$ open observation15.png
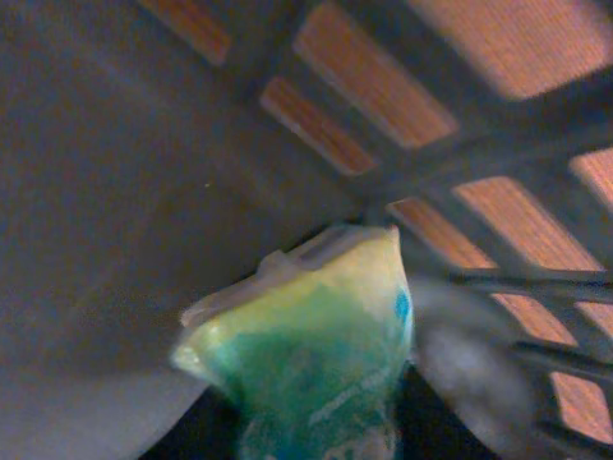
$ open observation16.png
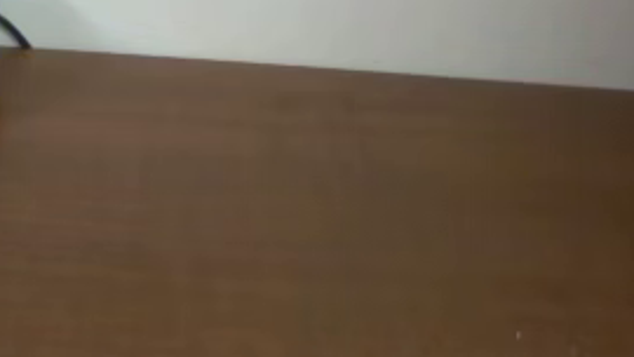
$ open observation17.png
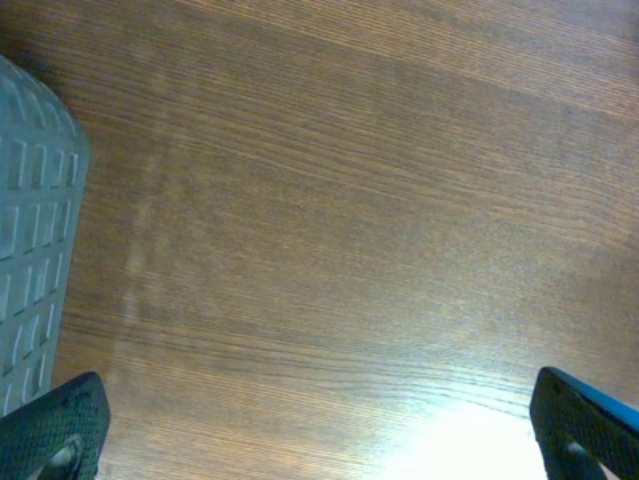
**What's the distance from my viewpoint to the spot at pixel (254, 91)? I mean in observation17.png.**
It's 0.334 meters away.

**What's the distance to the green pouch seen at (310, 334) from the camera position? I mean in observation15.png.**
Its depth is about 0.078 meters.

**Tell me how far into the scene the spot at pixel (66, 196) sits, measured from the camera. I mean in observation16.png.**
It's about 0.423 meters away.

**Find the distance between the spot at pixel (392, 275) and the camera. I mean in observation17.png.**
About 0.357 meters.

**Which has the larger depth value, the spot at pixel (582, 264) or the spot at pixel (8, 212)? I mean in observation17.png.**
The spot at pixel (582, 264) is the farther one.

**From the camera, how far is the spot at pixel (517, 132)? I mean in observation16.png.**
The depth is 0.595 meters.

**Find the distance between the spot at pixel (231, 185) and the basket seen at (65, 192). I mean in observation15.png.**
roughly 0.037 meters

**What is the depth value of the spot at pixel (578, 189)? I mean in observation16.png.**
It's 0.538 meters away.

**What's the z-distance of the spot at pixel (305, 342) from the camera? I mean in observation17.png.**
0.359 meters, roughly.

